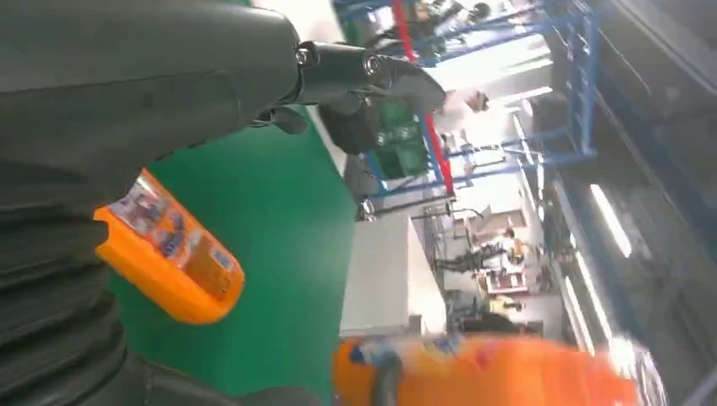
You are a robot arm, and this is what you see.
How far away from the viewer does the point at column 184, row 364 sit? Tell me briefly.
=> Somewhere near 358 millimeters.
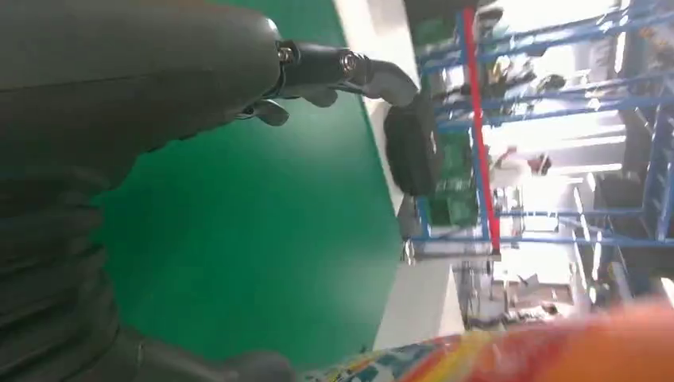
How far away from the viewer does the point at column 151, row 200 sit? Tell me briefly.
=> Somewhere near 253 millimeters.
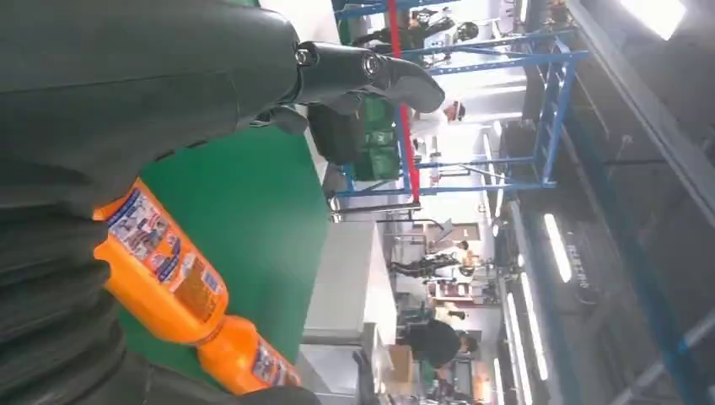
How far away from the viewer does the point at column 408, row 376 sit? Tell me briefly.
=> Somewhere near 1638 millimeters.
